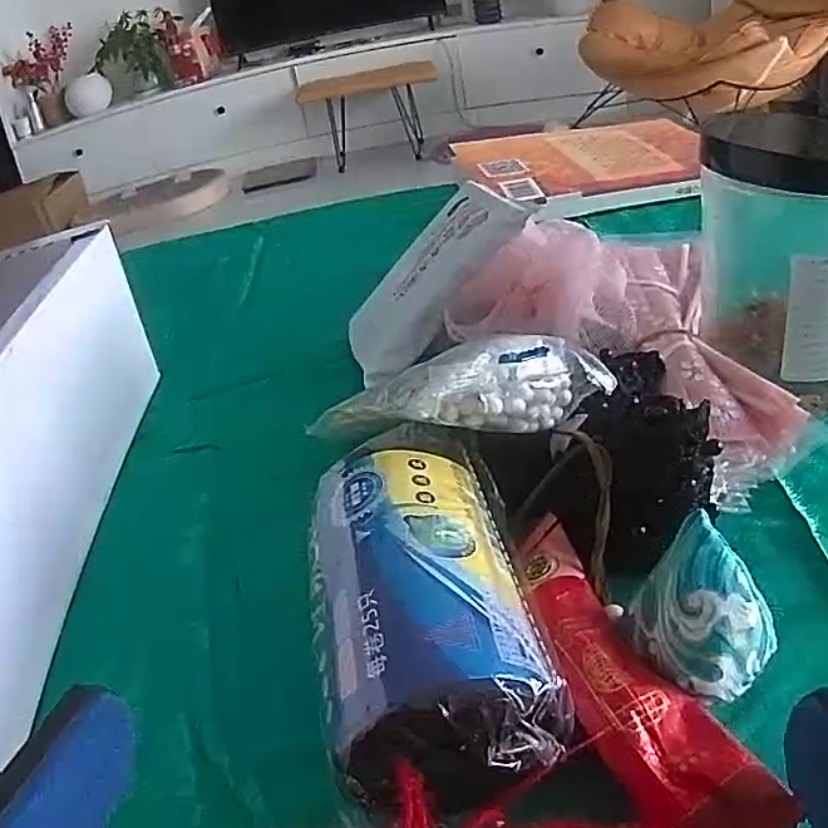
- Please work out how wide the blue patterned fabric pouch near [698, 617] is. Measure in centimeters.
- 3.8 cm.
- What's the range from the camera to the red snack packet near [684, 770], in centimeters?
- 18.1 cm.
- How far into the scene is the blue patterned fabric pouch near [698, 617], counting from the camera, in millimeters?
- 207 mm.
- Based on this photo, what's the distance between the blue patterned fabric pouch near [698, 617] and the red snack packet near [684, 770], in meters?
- 0.045 m.
